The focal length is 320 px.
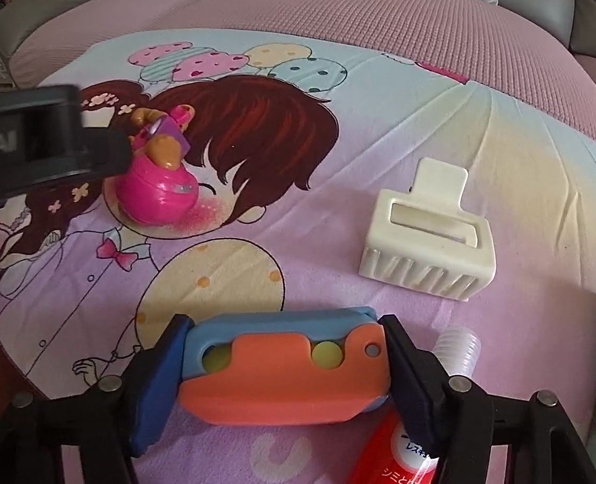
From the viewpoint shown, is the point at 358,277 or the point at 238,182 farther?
the point at 238,182

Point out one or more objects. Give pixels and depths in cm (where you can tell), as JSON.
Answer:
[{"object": "clear ribbed cap", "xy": [460, 347]}, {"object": "cartoon-print sheet", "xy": [276, 231], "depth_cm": 14.5}, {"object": "red bottle", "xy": [391, 468], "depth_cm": 7.8}]

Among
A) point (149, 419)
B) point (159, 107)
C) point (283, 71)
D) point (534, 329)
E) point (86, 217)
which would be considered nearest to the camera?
point (149, 419)

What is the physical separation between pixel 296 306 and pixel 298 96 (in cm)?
14.2

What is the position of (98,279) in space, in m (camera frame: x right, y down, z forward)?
(-0.097, 0.019, 0.136)

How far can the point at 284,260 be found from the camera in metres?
0.138

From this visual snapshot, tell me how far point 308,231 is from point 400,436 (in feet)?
0.304

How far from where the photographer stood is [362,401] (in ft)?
0.299

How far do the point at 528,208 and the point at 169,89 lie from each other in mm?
252

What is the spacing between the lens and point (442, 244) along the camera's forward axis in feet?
0.354

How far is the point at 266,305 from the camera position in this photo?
0.128 meters

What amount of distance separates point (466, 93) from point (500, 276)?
6.30 inches

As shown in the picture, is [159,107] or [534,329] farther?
[159,107]

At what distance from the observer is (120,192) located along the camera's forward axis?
0.130 m

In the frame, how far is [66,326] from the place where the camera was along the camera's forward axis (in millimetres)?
121

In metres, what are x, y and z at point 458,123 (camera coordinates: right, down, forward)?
(0.107, -0.077, 0.185)

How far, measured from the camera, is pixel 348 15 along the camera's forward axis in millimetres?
324

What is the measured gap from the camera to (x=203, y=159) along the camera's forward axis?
0.559ft
